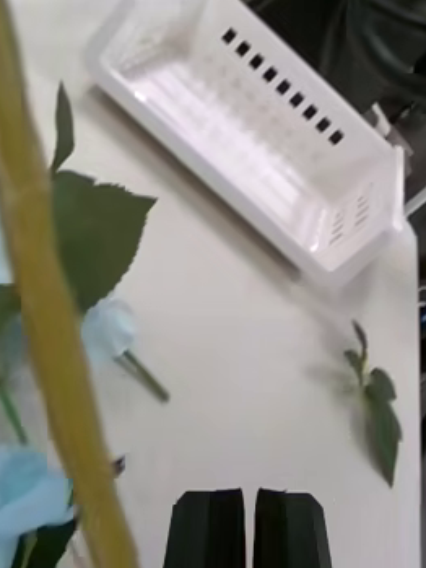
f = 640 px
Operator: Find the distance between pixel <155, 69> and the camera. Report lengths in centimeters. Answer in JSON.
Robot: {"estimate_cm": 75.0}
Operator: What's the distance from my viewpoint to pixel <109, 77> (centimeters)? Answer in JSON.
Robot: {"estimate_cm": 61.4}
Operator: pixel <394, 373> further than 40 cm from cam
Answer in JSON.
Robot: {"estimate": true}
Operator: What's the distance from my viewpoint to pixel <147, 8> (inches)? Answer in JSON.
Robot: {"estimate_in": 25.4}
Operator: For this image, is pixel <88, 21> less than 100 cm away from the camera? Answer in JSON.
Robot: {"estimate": true}
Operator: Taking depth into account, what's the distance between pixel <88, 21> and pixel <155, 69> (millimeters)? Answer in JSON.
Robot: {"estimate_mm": 95}
